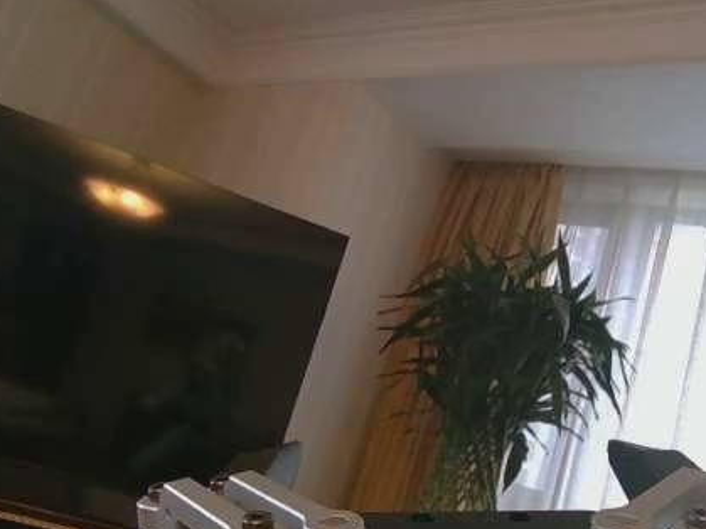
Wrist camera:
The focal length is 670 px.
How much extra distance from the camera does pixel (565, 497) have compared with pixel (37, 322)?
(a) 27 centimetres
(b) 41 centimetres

(b) 41 centimetres

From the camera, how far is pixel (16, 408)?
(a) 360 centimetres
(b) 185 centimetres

(b) 185 centimetres

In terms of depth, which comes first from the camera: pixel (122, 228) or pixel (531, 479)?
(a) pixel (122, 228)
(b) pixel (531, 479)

(a) pixel (122, 228)

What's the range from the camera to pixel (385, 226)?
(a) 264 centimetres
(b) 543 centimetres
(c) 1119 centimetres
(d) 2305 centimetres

(a) 264 centimetres

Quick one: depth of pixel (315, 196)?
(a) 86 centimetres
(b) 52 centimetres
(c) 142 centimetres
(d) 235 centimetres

(d) 235 centimetres

